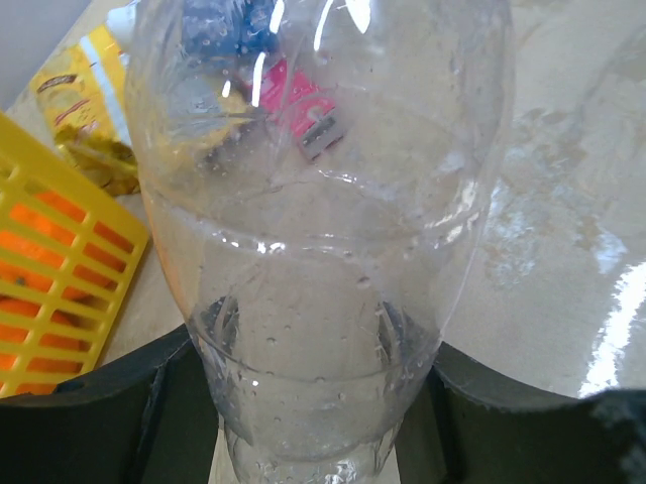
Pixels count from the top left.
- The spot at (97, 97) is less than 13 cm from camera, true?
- No.
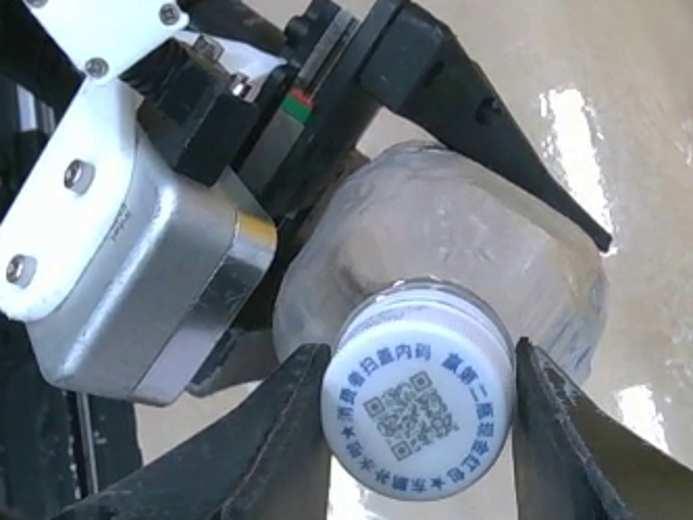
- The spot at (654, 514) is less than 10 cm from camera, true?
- Yes.
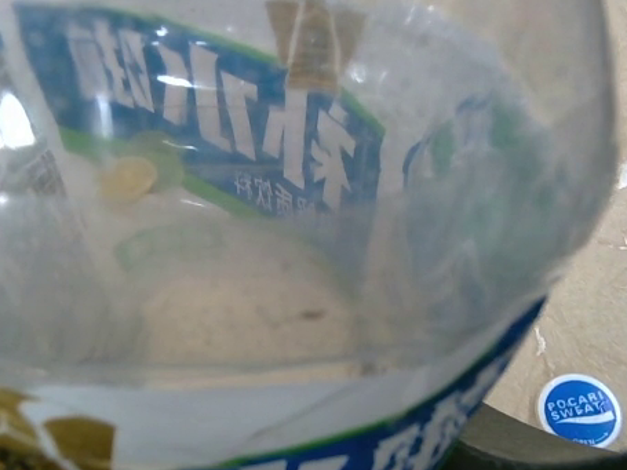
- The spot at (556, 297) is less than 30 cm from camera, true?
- Yes.
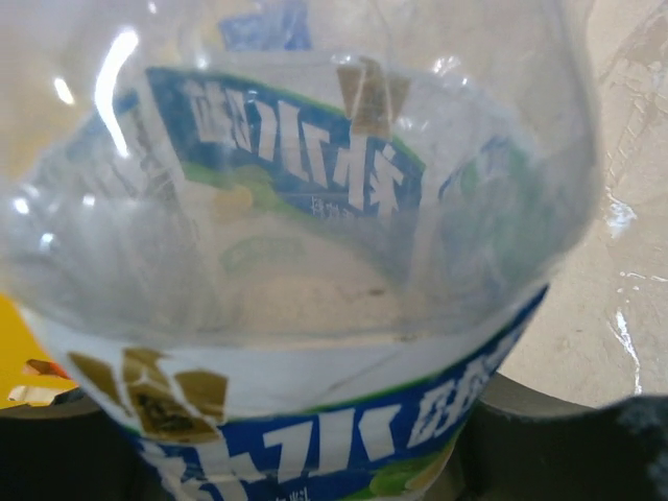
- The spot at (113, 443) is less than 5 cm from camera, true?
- No.
